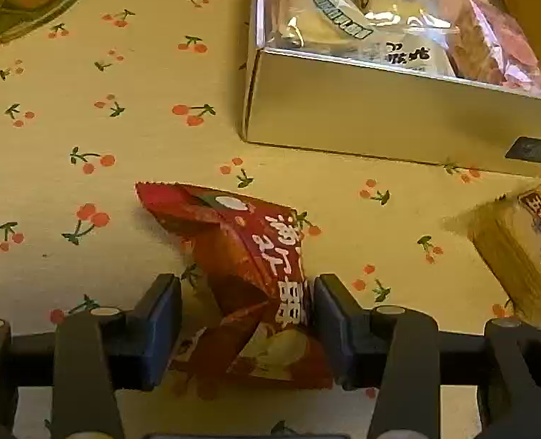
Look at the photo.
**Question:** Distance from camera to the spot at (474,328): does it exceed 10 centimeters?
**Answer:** yes

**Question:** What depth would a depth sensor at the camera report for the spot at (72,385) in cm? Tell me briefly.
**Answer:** About 7.5 centimeters.

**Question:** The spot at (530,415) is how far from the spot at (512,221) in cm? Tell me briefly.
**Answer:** Straight line: 13.0 centimeters.

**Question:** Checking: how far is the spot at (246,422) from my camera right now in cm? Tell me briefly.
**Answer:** Approximately 14.8 centimeters.

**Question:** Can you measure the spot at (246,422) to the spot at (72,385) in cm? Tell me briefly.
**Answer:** roughly 8.3 centimeters

